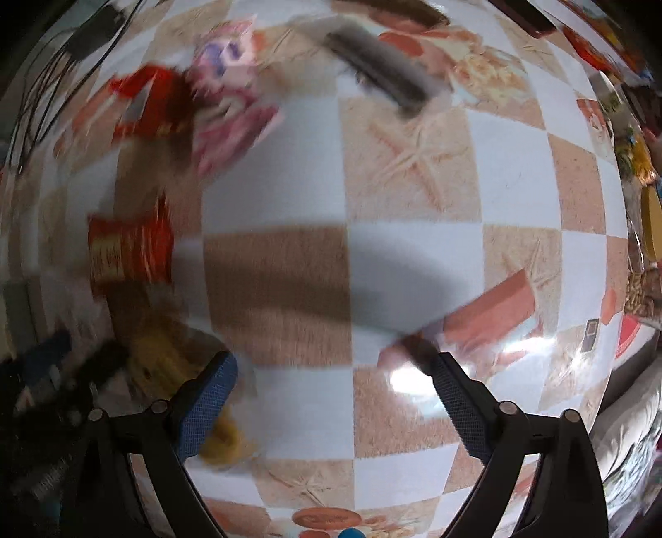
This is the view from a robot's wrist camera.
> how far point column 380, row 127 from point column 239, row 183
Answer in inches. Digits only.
3.1
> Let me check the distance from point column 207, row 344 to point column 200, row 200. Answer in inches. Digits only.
3.1
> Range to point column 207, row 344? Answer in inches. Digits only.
5.1
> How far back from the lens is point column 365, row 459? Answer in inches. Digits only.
5.6
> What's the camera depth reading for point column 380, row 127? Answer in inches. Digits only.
4.6
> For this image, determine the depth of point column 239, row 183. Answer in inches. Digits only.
4.6
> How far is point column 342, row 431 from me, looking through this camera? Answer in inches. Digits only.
5.5
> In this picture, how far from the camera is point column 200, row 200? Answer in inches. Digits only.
4.7
